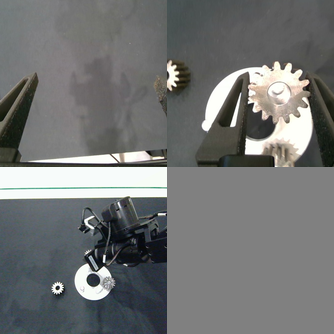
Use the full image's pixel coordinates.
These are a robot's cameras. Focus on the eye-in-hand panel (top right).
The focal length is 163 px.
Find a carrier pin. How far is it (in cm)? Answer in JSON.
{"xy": [277, 89], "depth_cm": 10.9}
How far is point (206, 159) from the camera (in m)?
0.064
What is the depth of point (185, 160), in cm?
23.1
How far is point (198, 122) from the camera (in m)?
0.224
